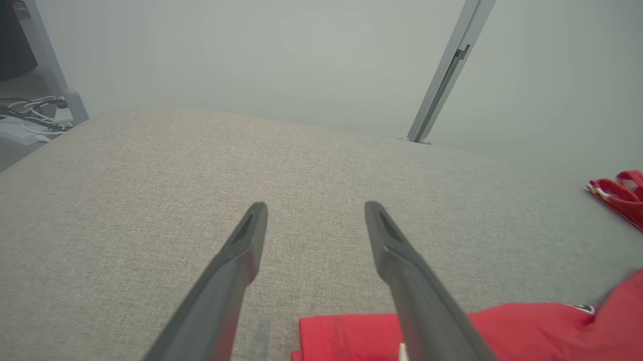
Please tell me the depth of point x=214, y=242 as seen from the camera. Give it in centimetres. Reply in plain English.
Answer:
Measured from the camera, point x=214, y=242 is 20.7 cm away.
Point x=381, y=247 — depth, in centimetres? Reply in plain English.
Answer:
Looking through the camera, point x=381, y=247 is about 8.1 cm away.
I want to know how far point x=539, y=47 is from the camera. Give it in centimetres. Reply in plain English.
Answer:
Judging by eye, point x=539, y=47 is 58.5 cm from the camera.
What depth would a depth sensor at the camera report for point x=165, y=47, in centimetres? Reply in plain English.
Answer:
From where the picture was taken, point x=165, y=47 is about 58.0 cm away.
